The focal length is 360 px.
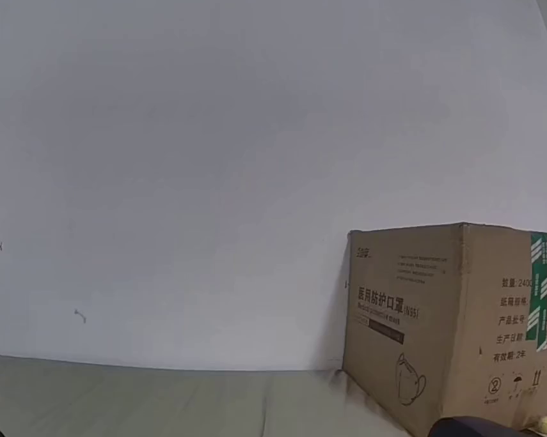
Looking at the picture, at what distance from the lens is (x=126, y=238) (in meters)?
1.129

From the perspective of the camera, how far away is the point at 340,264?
4.186 ft

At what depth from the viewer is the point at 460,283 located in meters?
0.686

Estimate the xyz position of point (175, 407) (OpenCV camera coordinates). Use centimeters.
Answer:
(-23.8, 47.9, 81.4)

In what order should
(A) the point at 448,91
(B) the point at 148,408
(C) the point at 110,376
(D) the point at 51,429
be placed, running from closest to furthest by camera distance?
(D) the point at 51,429 < (B) the point at 148,408 < (C) the point at 110,376 < (A) the point at 448,91

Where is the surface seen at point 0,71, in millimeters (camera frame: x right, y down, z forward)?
(-1016, -608, 1064)

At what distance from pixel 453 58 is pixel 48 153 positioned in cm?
170.2

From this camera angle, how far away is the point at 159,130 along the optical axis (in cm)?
117.9

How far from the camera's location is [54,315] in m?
1.051

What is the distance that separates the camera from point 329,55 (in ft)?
4.352

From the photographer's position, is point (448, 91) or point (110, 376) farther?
point (448, 91)

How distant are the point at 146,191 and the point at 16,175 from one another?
491 millimetres

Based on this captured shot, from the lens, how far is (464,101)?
4.681 ft

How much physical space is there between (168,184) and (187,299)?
390 millimetres

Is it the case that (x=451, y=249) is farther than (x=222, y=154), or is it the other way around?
(x=222, y=154)

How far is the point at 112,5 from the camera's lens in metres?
1.176

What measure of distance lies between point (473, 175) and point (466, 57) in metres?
0.557

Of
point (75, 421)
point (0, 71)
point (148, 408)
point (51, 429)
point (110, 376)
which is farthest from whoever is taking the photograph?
point (0, 71)

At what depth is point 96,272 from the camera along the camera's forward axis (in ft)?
3.601

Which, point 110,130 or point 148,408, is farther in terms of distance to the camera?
point 110,130

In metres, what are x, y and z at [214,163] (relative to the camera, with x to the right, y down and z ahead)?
(-0.195, -0.188, 1.210)

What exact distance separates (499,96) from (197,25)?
4.476 ft

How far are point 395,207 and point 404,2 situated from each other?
0.945 meters
